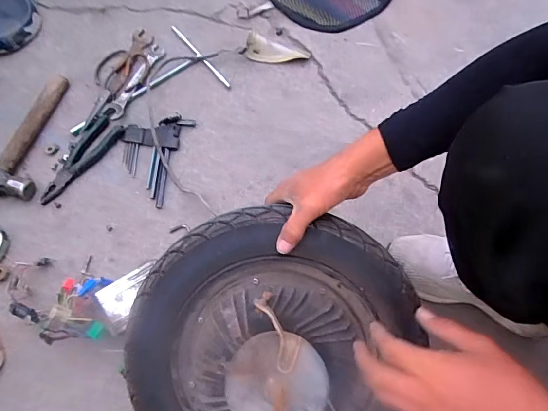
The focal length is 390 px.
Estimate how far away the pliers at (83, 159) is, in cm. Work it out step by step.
Edge pixels: (40, 203), (119, 124)
Real size parallel to the image plane ~ 19.9 cm
Size in pixels = sqrt((119 - 40)**2 + (203 - 124)**2) = 112 px
Distance from the camera = focal length * real size / size in pixels = 390 * 19.9 / 112 = 69.3 cm
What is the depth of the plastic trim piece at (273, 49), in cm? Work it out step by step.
Edge pixels: (248, 33), (309, 58)
Real size parallel to the image plane ~ 13.4 cm
Size in pixels = sqrt((309 - 248)**2 + (58 - 33)**2) = 66 px
Distance from the camera = focal length * real size / size in pixels = 390 * 13.4 / 66 = 79.2 cm
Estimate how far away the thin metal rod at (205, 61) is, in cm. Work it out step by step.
Edge pixels: (171, 26), (230, 88)
Real size parallel to the image plane ~ 17.3 cm
Size in pixels = sqrt((230 - 171)**2 + (88 - 26)**2) = 86 px
Distance from the camera = focal length * real size / size in pixels = 390 * 17.3 / 86 = 78.5 cm
